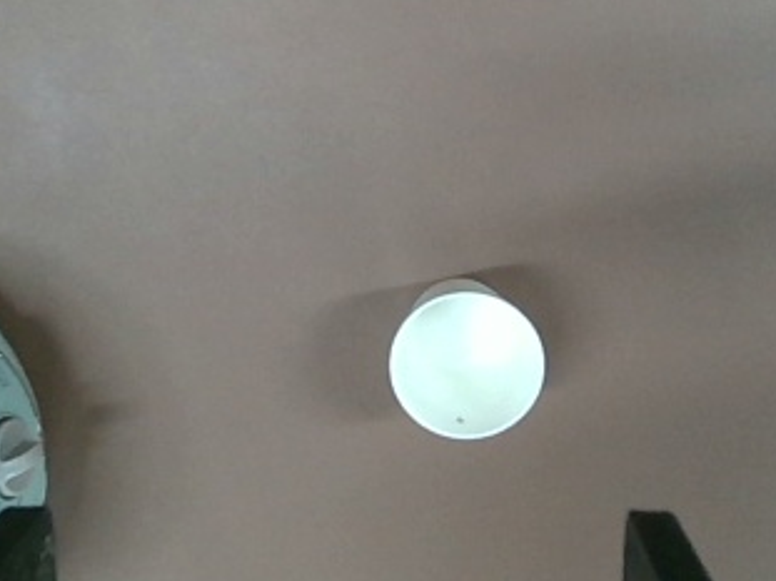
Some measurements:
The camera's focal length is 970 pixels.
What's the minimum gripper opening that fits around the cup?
around 0.078 m
